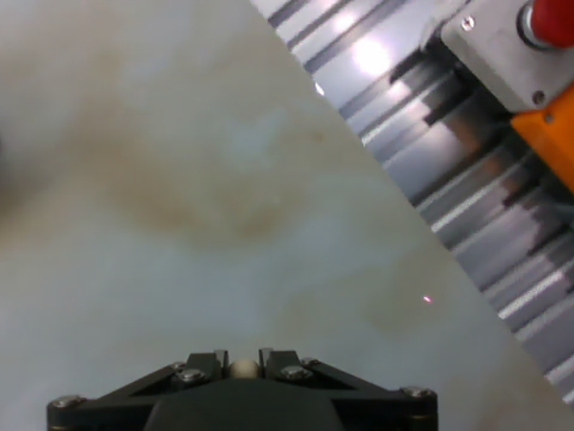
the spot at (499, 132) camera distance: 0.38 m
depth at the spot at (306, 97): 0.36 m
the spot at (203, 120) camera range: 0.36 m
